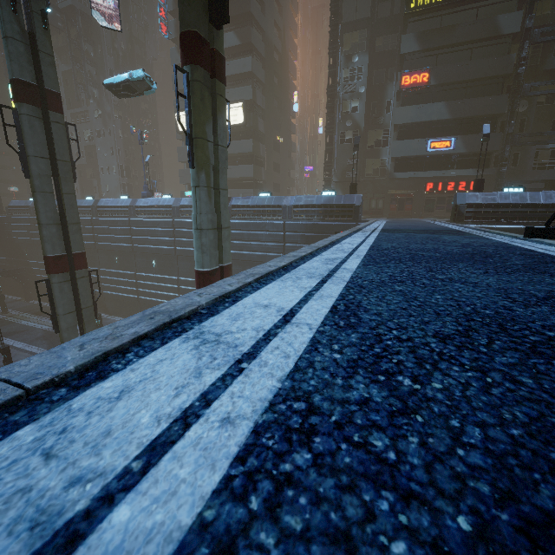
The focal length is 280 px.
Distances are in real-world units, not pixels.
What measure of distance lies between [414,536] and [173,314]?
153cm

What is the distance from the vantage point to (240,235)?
25469 mm

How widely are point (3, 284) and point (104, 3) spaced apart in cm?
4655

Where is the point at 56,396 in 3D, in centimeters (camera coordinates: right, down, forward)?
(-83, 45, 104)

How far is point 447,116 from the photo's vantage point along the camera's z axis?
2567cm

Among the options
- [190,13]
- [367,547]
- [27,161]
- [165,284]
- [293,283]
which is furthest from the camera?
[165,284]

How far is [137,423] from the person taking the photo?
879 mm

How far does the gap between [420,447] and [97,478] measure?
87 centimetres

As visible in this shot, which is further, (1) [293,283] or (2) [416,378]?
(1) [293,283]

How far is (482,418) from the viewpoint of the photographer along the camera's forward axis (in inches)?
35.8

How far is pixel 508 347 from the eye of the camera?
1389 mm

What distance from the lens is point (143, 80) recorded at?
21266 mm

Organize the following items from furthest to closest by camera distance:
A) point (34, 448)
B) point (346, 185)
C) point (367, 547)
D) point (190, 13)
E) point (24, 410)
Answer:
point (346, 185)
point (190, 13)
point (24, 410)
point (34, 448)
point (367, 547)

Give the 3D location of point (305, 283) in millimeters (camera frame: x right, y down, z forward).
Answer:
(266, 53, 2619)

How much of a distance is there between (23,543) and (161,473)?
0.87 feet

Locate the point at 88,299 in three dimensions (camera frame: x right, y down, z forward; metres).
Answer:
(-12.47, 1.46, 18.27)

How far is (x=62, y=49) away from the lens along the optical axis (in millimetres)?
46719

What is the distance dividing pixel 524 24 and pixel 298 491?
124 ft

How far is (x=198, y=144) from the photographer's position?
11109 mm

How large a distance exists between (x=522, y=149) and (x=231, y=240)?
95.1 ft

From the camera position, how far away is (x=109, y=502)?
641mm

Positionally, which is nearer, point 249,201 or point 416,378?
point 416,378

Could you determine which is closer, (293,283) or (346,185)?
(293,283)
